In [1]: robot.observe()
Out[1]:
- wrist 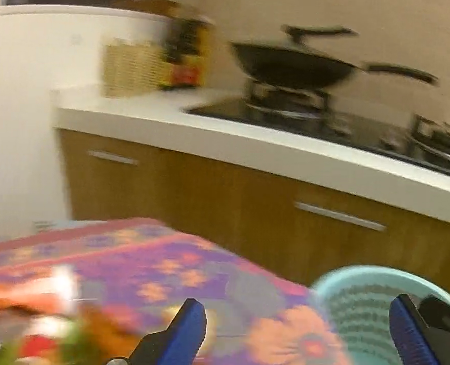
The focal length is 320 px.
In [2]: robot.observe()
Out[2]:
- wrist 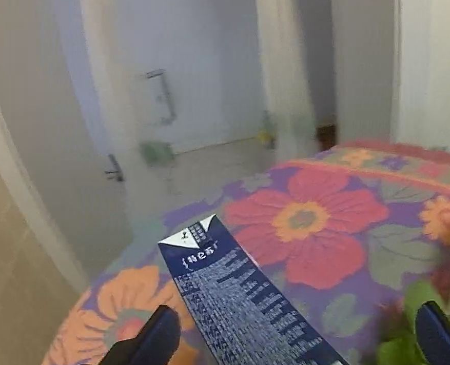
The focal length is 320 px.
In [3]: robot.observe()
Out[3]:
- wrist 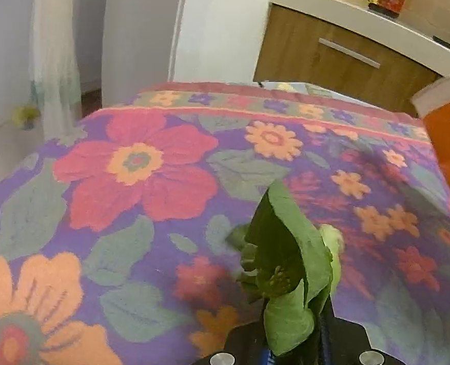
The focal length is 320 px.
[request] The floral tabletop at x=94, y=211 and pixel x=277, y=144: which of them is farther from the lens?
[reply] pixel x=277, y=144
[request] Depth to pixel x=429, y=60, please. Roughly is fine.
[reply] 0.44 m
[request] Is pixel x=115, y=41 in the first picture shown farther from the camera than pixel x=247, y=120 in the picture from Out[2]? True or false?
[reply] false
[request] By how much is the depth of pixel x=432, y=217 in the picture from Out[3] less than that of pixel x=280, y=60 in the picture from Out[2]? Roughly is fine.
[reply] 0.56 m
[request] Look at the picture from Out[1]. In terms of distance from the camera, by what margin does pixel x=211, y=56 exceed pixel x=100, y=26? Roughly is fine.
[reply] 0.36 m
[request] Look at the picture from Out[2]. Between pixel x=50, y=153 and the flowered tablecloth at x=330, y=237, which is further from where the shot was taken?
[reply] pixel x=50, y=153
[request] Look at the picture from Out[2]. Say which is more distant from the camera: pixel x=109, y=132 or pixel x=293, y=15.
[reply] pixel x=109, y=132
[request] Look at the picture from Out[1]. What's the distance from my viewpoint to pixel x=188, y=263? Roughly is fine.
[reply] 0.36 m
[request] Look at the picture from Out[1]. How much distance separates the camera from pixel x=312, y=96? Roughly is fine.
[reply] 0.76 m
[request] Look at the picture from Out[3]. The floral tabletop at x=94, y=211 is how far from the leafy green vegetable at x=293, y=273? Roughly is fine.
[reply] 0.14 m
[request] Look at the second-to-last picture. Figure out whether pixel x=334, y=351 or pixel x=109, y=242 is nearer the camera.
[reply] pixel x=334, y=351
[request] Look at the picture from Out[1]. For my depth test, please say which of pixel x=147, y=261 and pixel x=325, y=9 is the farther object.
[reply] pixel x=325, y=9
